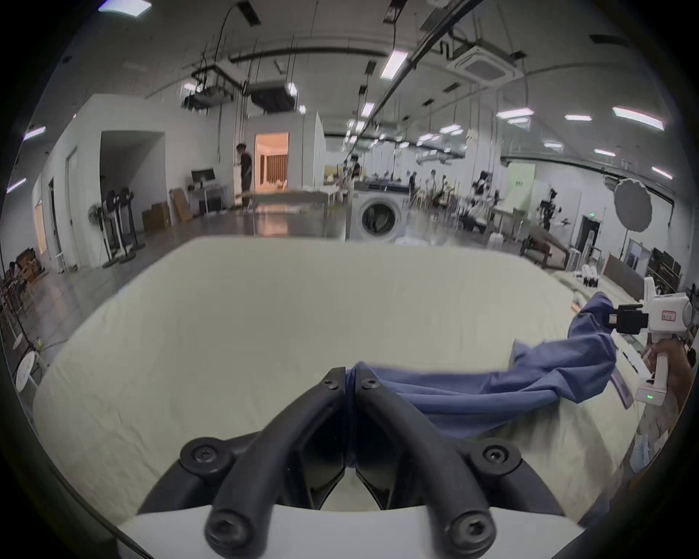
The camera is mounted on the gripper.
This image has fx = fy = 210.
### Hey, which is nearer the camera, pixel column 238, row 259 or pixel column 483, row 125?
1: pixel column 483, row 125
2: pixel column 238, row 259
2: pixel column 238, row 259

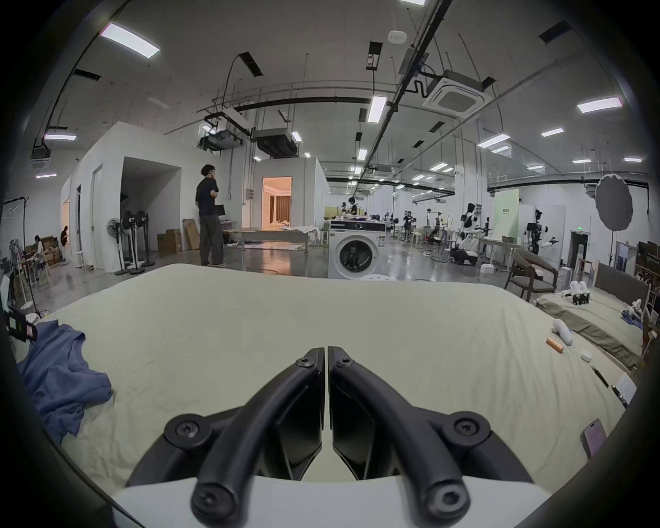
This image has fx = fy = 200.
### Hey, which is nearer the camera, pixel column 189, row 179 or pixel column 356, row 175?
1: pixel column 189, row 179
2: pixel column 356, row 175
1: pixel column 189, row 179

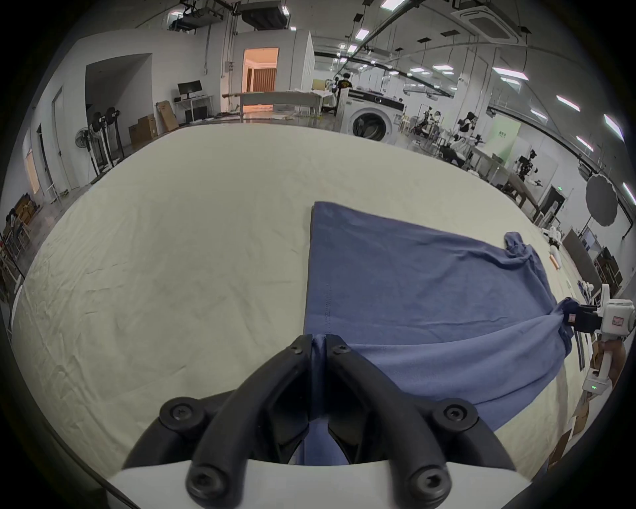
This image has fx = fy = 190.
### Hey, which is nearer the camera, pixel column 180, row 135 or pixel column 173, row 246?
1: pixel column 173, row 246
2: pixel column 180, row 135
1: pixel column 173, row 246

